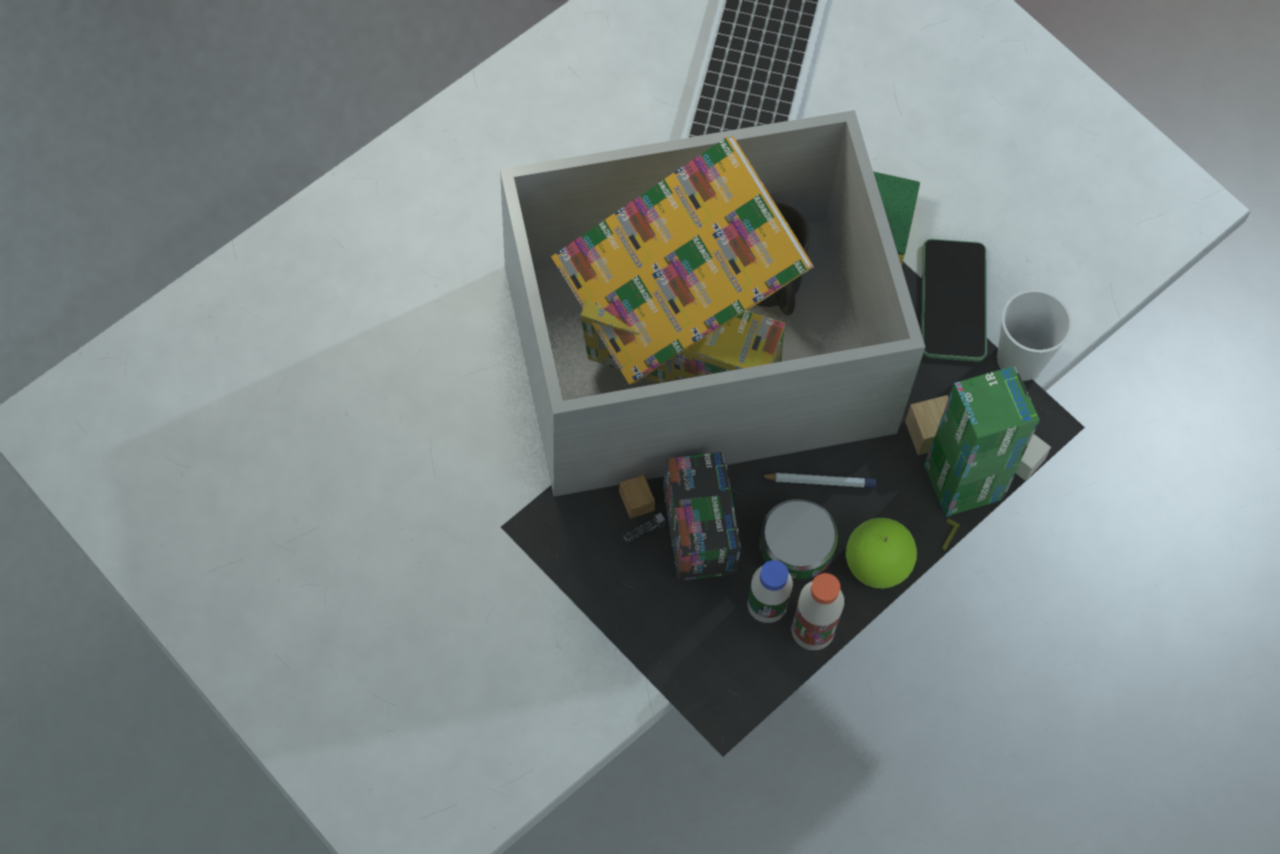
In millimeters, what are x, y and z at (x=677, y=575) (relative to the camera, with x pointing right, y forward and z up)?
(42, 2494, -165)

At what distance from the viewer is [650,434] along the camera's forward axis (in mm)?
2432

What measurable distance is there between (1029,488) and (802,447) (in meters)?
0.862

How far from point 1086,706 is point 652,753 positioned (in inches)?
24.36

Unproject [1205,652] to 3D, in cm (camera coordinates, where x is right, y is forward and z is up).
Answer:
(81.0, 322.2, -32.3)

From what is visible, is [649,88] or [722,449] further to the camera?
[649,88]

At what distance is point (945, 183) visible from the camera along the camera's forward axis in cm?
271.8

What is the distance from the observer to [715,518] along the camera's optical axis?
8.002ft

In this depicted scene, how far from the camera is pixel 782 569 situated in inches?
94.56

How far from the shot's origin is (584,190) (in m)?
2.506

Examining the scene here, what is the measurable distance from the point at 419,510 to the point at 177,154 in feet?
3.995

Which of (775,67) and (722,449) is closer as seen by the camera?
(722,449)

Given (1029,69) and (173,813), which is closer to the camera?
(1029,69)

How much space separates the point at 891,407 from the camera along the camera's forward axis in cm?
250.5

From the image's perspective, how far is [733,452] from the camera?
252.6 cm

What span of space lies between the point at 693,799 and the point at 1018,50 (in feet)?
3.621

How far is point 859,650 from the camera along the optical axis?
10.521ft

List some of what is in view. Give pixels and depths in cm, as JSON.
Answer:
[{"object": "bottle", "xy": [818, 612], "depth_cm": 237.2}]
